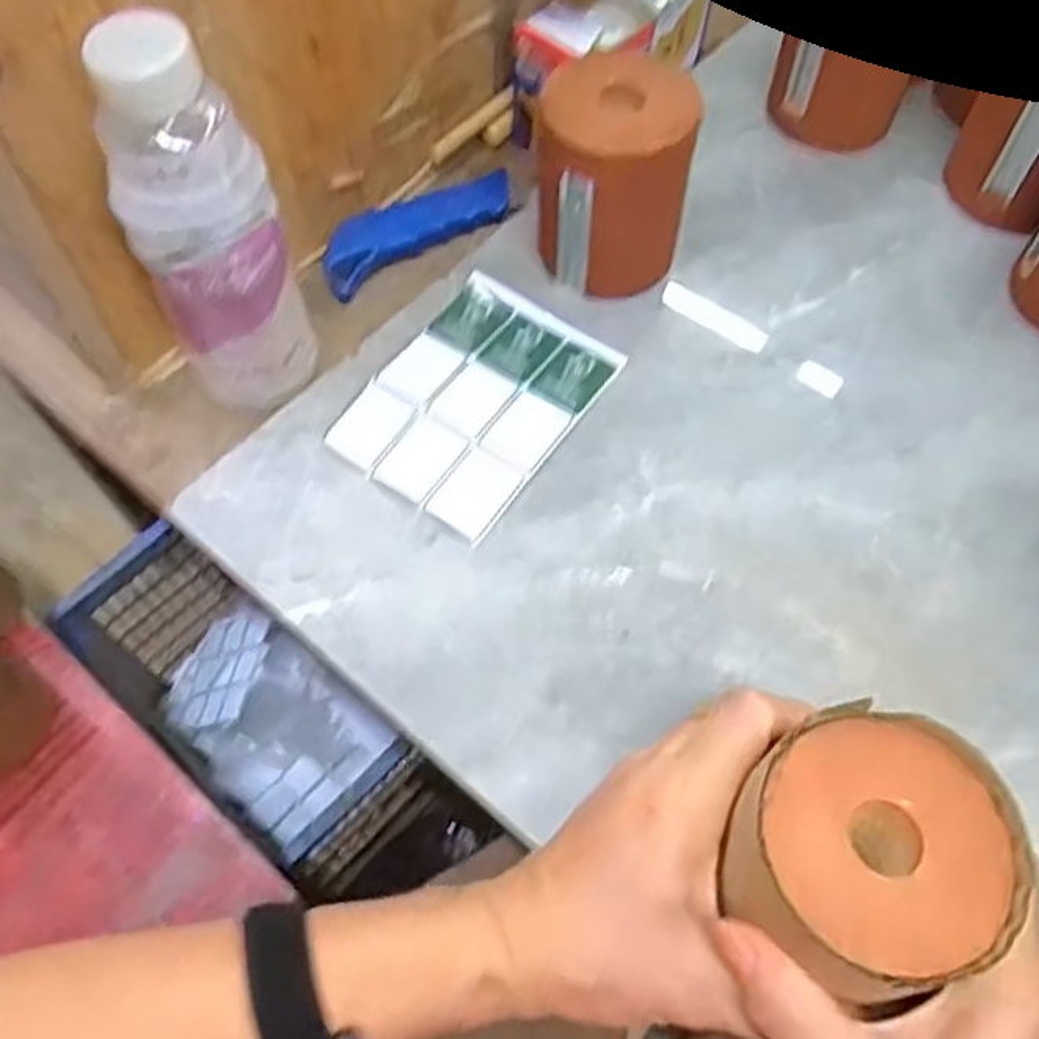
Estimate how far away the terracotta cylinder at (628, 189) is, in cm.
50.3
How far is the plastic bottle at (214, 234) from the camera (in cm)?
43.0
